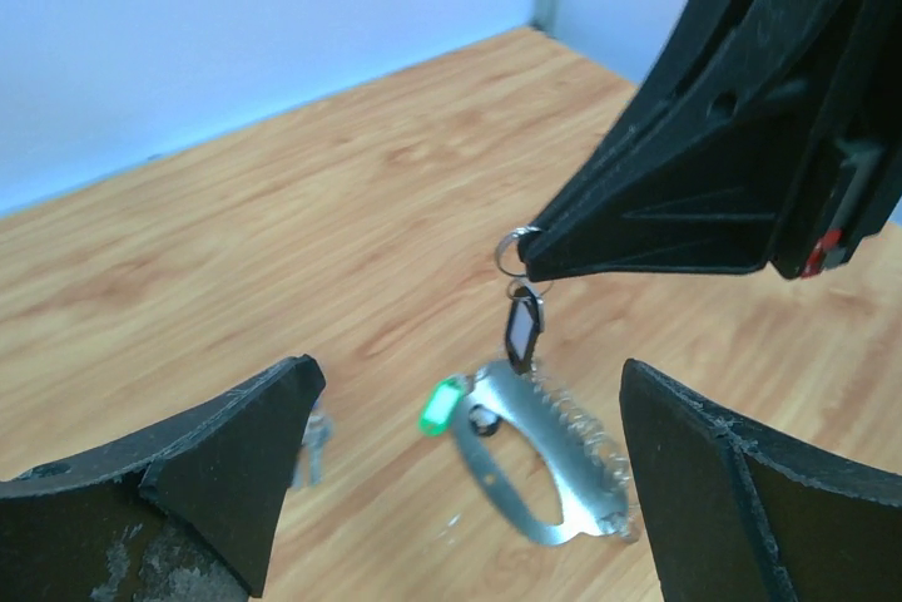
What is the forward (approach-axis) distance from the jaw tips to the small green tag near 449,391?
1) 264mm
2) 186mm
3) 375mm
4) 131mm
4
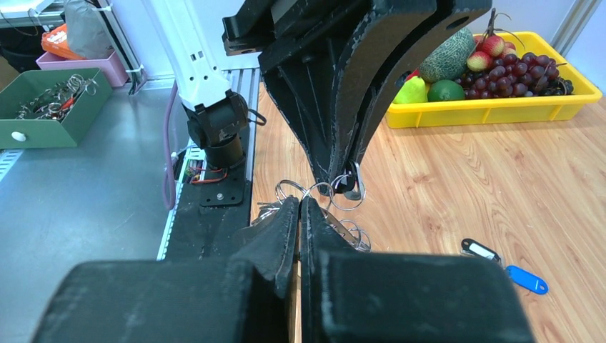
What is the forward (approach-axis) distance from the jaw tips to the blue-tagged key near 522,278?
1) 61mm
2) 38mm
1
